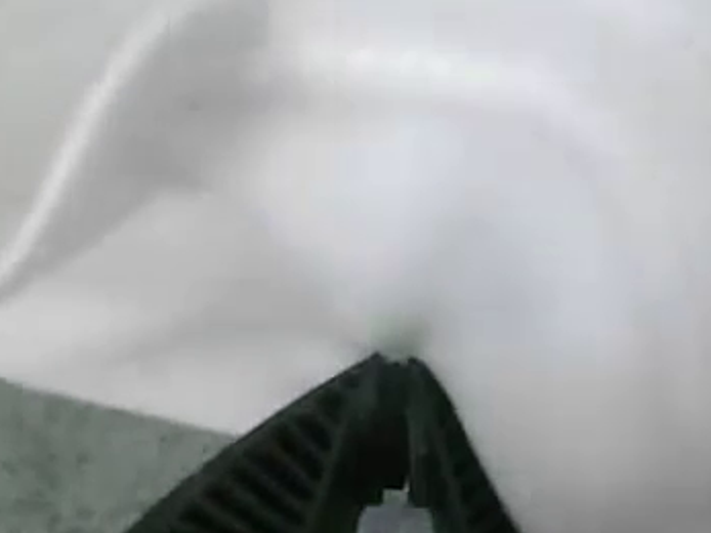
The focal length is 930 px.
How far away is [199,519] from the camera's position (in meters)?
0.100

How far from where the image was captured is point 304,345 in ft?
0.411

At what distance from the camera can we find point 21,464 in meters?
0.143

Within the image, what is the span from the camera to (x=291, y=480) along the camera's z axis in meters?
0.106

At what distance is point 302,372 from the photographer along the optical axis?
0.127 m

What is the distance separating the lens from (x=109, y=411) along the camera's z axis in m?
0.131

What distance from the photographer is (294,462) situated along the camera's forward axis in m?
0.108
